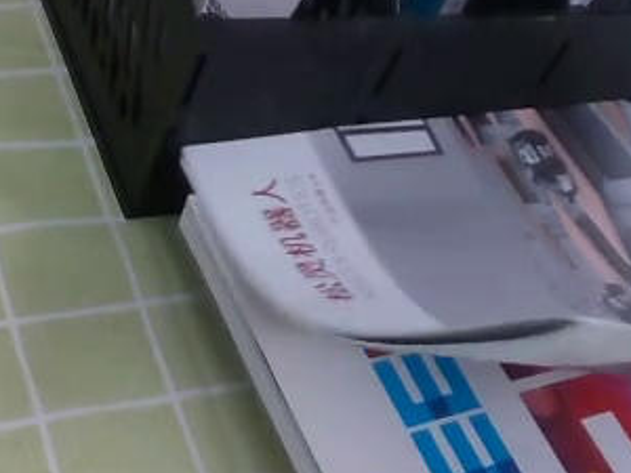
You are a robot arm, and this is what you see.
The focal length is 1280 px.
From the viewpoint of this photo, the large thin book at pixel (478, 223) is 20 inches away.
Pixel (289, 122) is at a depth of 19 inches.
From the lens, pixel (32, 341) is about 18 inches away.
